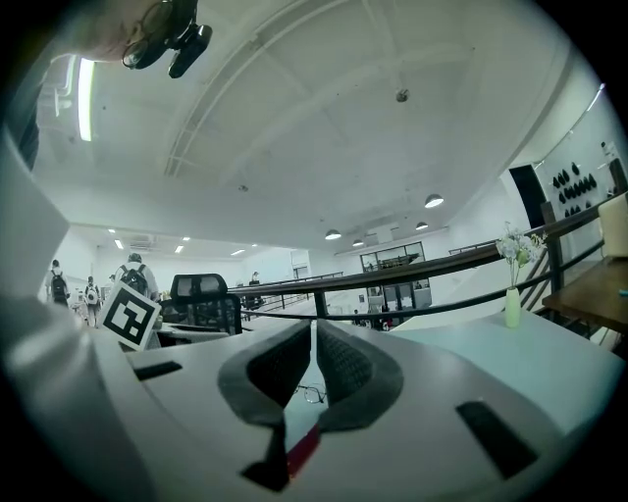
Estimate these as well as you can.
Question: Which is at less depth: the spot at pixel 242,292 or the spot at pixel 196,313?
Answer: The spot at pixel 196,313.

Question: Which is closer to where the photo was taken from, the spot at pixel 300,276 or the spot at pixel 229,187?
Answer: The spot at pixel 229,187.

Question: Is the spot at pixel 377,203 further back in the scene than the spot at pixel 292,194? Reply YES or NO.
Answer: YES.

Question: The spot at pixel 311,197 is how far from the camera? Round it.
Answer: 4.0 metres.

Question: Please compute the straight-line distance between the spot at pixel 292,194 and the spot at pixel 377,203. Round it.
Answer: 2.8 metres.

